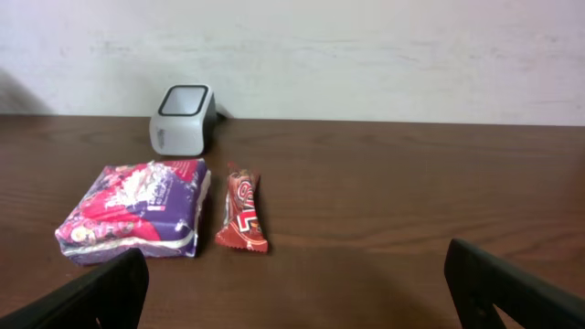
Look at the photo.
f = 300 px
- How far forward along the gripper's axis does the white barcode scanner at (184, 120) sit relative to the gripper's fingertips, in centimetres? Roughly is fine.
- 37 cm.
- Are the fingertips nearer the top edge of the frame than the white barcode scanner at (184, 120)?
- No.
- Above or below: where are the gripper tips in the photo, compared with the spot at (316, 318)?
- Above.
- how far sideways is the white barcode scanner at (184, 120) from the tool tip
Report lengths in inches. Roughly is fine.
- Left 7 in.
